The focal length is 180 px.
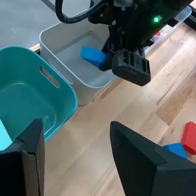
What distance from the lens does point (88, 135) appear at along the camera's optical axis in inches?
12.31

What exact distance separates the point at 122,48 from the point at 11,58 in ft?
0.569

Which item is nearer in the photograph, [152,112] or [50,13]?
[152,112]

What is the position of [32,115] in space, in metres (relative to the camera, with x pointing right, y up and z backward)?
(-0.112, -0.030, -0.292)

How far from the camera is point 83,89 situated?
27.3 centimetres

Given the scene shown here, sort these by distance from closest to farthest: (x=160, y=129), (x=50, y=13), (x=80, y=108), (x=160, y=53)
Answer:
(x=80, y=108) < (x=160, y=129) < (x=160, y=53) < (x=50, y=13)

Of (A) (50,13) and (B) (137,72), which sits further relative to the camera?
(A) (50,13)

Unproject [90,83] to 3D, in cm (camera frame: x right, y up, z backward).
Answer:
(-1.7, 3.1, -36.6)

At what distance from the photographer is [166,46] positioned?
1.700 feet

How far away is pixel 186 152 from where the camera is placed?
36.7cm

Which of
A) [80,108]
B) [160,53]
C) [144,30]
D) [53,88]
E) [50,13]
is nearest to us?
[144,30]

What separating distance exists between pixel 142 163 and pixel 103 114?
0.903ft

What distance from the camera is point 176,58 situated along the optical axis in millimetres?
506

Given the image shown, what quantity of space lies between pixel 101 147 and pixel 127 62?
15.2 centimetres

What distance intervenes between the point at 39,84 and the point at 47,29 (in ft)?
0.310

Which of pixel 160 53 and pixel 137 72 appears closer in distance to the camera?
pixel 137 72

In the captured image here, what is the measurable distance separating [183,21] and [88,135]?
52.2 centimetres

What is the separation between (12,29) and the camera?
1.451 m

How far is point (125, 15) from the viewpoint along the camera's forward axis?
257 millimetres

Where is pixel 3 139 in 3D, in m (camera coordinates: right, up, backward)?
(-0.130, -0.057, -0.228)

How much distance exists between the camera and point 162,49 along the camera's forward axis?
505 millimetres

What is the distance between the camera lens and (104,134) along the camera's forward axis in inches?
12.80

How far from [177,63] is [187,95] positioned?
96 mm
